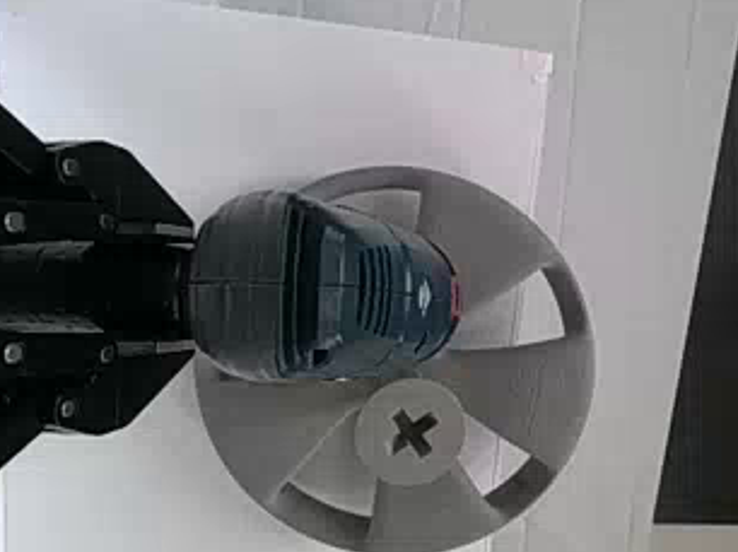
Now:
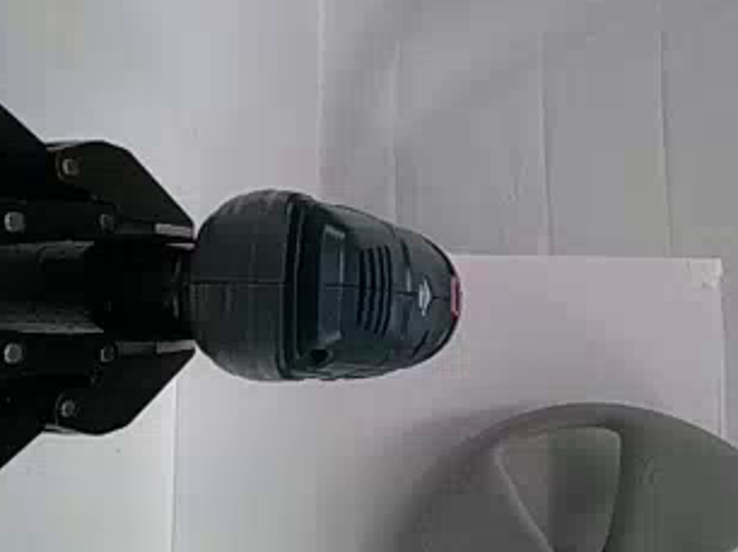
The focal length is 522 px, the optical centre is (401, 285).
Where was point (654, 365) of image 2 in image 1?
[476, 149]
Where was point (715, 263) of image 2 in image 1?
[546, 59]
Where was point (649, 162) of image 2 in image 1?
[564, 20]
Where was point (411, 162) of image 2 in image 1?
out of view
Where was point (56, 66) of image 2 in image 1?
out of view
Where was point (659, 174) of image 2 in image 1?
[571, 34]
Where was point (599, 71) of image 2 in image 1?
out of view
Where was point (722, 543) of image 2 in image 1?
[493, 287]
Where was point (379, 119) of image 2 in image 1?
out of view
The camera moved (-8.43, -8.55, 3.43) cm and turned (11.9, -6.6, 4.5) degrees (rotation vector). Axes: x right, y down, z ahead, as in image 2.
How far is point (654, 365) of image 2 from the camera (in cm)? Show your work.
In image 1: (476, 149)
Lens distortion: small
Corrected for the turn = (476, 149) rotated by (-11.9, 6.6, -4.5) degrees = (529, 251)
Parallax in x = 529 - 654 = -125 px
Pixels from centre = 529 - 401 = 128 px
Depth = (focal length · move right - pixels from centre · move ahead) / parallax = (522 · (-8.43) - 128 · 3.43) / (-125) = (-4400.46 - 439.04) / (-125) = -4839.5 / (-125) = 38.7 cm
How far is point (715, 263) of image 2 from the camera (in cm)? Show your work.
In image 1: (546, 59)
Lens distortion: small
Corrected for the turn = (546, 59) rotated by (-11.9, 6.6, -4.5) degrees = (587, 161)
Parallax in x = 587 - 715 = -128 px
Pixels from centre = 587 - 401 = 186 px
Depth = (focal length · move right - pixels from centre · move ahead) / parallax = (522 · (-8.43) - 186 · 3.43) / (-128) = (-4400.46 - 637.98) / (-128) = -5038.44 / (-128) = 39.4 cm
